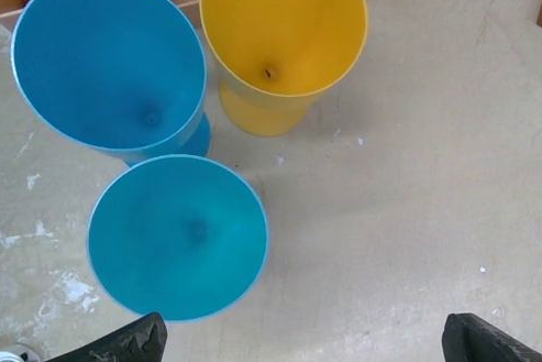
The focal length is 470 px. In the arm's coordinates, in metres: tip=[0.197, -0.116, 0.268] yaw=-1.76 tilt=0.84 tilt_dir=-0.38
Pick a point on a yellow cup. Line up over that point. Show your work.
Yellow cup: at (285, 20)
Going straight down, the gripper lands at: (264, 269)
Offset right in the image ≈ 0.007 m
Offset up in the image ≈ 0.165 m
Image right, in the arm's axes = (cos(yaw), sin(yaw)) = (cos(-1.76), sin(-1.76)) = (-0.188, -0.982)
Image up, in the arm's axes = (-sin(yaw), cos(yaw)) = (0.982, -0.188)
Move = offset right × image right + offset up × image up = 0.007 × (-0.188, -0.982) + 0.165 × (0.982, -0.188) = (0.161, -0.038) m
New position = tip + move = (0.197, -0.116) + (0.161, -0.038) = (0.358, -0.154) m
Length of the move = √(0.161² + (-0.038)²) = 0.165 m
Lined up before the move (within 0.02 m)? 0.165 ≥ 0.02, so no
